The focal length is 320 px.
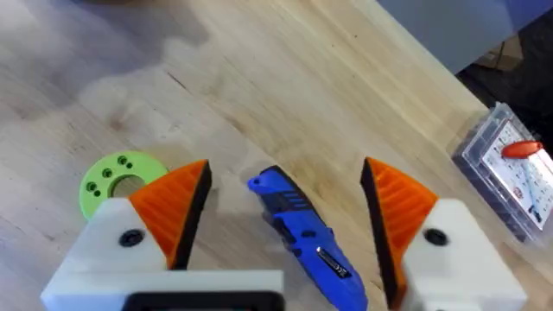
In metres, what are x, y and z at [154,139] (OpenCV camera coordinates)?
(-0.146, -0.013, 0.366)

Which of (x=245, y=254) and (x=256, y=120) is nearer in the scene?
(x=245, y=254)

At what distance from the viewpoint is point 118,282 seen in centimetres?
9.6

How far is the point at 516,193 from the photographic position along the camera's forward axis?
0.47 m

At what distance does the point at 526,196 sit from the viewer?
0.48 metres

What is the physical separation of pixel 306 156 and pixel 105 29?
288mm

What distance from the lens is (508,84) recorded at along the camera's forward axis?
1832 millimetres

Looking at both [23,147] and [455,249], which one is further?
[23,147]

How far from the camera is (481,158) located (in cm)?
47.1

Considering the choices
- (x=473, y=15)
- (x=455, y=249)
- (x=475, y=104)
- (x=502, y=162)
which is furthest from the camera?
(x=473, y=15)

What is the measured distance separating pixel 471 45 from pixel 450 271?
5.200 feet

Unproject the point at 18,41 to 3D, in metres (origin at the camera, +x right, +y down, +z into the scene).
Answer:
(-0.283, -0.118, 0.341)

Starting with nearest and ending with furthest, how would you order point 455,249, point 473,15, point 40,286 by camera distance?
point 455,249 < point 40,286 < point 473,15

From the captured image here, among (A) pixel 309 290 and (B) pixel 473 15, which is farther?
(B) pixel 473 15

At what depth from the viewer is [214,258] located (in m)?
0.36

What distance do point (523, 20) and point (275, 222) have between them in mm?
1420

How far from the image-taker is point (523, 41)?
1.95m

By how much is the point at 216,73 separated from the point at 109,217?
30.6 cm

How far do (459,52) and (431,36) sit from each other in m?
0.14

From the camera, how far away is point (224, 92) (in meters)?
0.40

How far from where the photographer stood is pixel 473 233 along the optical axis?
0.389ft

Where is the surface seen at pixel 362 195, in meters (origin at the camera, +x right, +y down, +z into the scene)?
(0.114, 0.062, 0.437)

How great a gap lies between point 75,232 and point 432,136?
49.2cm
